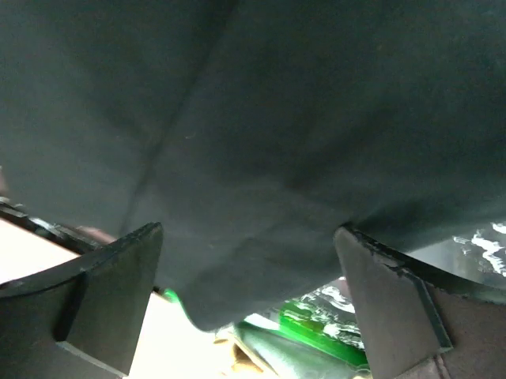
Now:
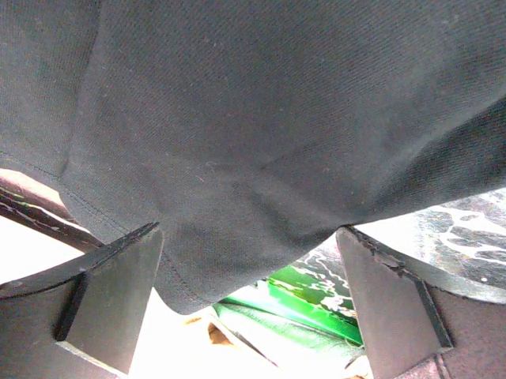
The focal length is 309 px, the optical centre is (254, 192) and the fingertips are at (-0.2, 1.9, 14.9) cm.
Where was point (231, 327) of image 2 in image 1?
[250, 348]
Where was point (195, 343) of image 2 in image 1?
[220, 361]
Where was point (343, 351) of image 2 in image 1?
[342, 373]
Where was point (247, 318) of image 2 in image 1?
[265, 342]
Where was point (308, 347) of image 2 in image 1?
[312, 367]
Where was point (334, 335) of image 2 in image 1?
[336, 360]
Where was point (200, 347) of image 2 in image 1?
[226, 364]
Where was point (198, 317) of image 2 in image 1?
[224, 339]
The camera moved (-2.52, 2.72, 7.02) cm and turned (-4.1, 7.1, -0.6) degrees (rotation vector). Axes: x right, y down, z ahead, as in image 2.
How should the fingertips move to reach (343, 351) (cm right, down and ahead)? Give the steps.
In image 1: (342, 373)
Lens distortion: small
Corrected for the turn = (342, 373) rotated by (4.1, -7.1, 0.6) degrees = (298, 341)
Parallax in x = 298 - 343 = -45 px
Pixels from centre = 298 - 254 = 44 px
Depth = (focal length * move right - pixels from centre * move ahead) / parallax = (309 * (-2.52) - 44 * 7.02) / (-45) = (-778.68 - 308.88) / (-45) = -1087.56 / (-45) = 24.2 cm
Right of the camera ~ 7.1 cm
Down from the camera ~ 12.6 cm
From the fingertips = (right, down, depth) - fingertips = (7.1, 12.6, 24.2) - (-0.2, 1.9, 14.9) = (7.3, 10.7, 9.3) cm
Between the fingers? no
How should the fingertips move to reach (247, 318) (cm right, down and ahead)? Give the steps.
In image 1: (265, 342)
Lens distortion: small
Corrected for the turn = (265, 342) rotated by (4.1, -7.1, 0.6) degrees = (225, 316)
Parallax in x = 225 - 247 = -22 px
Pixels from centre = 225 - 254 = -29 px
Depth = (focal length * move right - pixels from centre * move ahead) / parallax = (309 * (-2.52) - (-29) * 7.02) / (-22) = (-778.68 - (-203.58)) / (-22) = -575.1 / (-22) = 26.1 cm
Right of the camera = (x - centre x) * depth / focal length = (247 - 254) * 26.1 / 309 = -0.6 cm
Down from the camera = (y - centre y) * depth / focal length = (318 - 192) * 26.1 / 309 = 10.6 cm
From the fingertips = (right, down, depth) - fingertips = (-0.6, 10.6, 26.1) - (-0.2, 1.9, 14.9) = (-0.4, 8.7, 11.2) cm
Between the fingers? no
